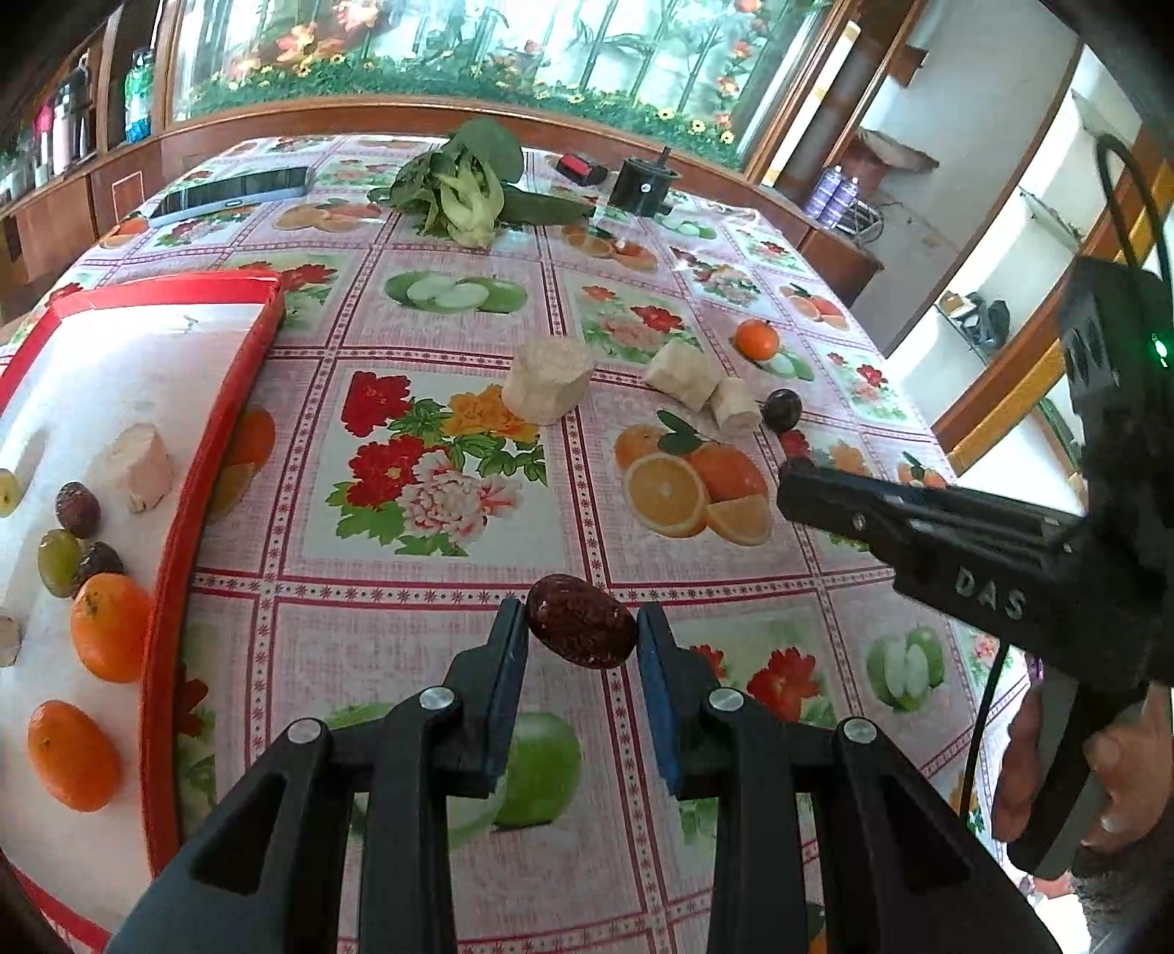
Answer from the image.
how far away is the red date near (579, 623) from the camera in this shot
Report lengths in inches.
4.4

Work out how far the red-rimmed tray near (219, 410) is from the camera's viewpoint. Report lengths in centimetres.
12.3

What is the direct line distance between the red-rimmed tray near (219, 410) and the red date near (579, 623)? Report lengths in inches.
5.7

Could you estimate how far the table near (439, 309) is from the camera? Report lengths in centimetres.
23.0

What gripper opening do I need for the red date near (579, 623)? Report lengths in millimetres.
21

